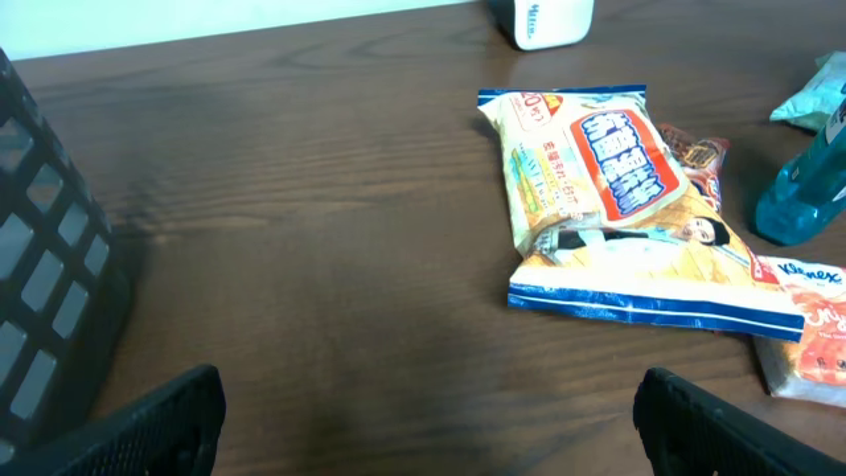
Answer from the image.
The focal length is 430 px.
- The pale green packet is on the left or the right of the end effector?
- Right.
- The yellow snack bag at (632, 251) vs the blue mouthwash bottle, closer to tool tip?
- The yellow snack bag.
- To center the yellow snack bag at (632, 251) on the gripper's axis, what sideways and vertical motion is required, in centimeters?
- Right by 10.1 cm, down by 2.5 cm.
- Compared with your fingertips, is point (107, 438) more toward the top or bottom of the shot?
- Bottom.
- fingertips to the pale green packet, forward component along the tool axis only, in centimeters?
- 28.0 cm.
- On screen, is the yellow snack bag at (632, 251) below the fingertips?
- No.
